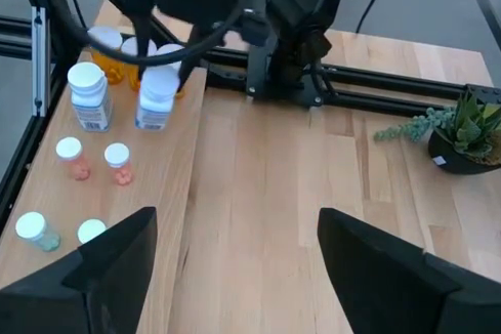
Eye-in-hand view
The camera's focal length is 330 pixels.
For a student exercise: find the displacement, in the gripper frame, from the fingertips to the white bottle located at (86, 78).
left by 5.7in, then up by 0.5in, then forward by 11.3in
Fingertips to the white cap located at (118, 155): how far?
approximately 10.6in
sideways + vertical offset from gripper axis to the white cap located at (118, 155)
left by 4.1in, then down by 2.5in
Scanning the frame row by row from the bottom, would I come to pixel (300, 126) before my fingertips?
no
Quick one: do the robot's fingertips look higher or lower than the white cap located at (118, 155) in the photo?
lower
